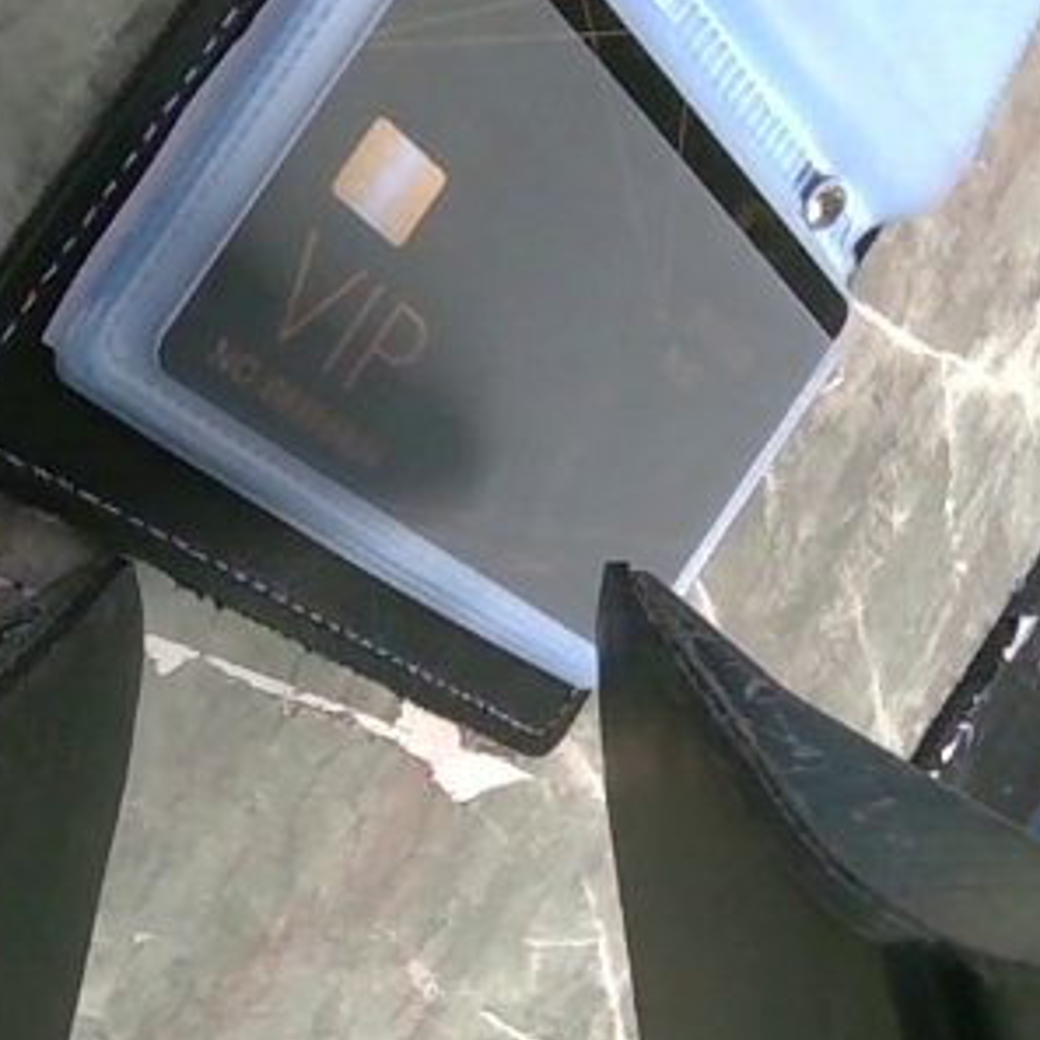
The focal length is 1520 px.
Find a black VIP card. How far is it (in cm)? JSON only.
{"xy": [512, 313], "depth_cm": 15.7}
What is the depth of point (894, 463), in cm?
23.7
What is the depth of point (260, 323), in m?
0.138
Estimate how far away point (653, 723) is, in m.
0.112
